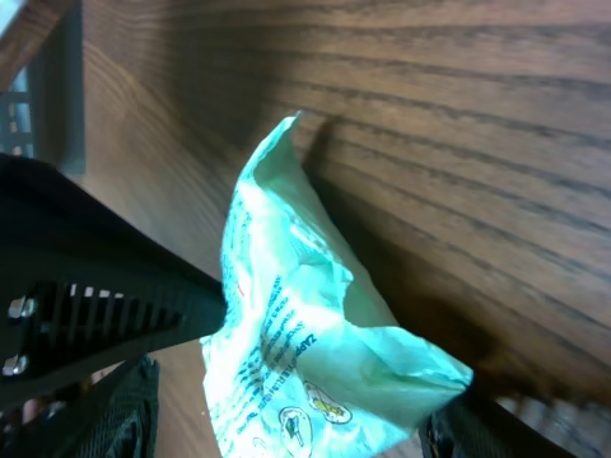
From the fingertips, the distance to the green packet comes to 1.0 cm.
